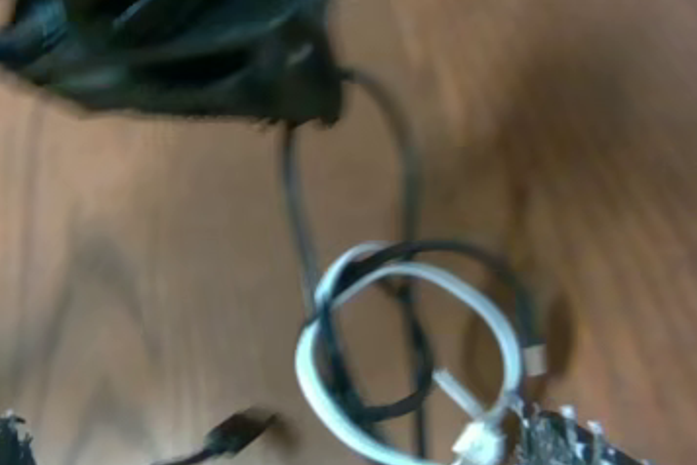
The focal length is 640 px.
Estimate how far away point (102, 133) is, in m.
0.41
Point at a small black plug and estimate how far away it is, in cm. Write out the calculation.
Position in the image: (246, 424)
Endpoints: (211, 451), (266, 410)
Apparent size = sqrt((266 - 211)**2 + (451 - 410)**2) = 69 px
Actual size ~ 3.2 cm
Distance = focal length * actual size / apparent size = 640 * 3.2 / 69 = 29.7 cm
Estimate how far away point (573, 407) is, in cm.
26.5
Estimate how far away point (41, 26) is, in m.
0.14
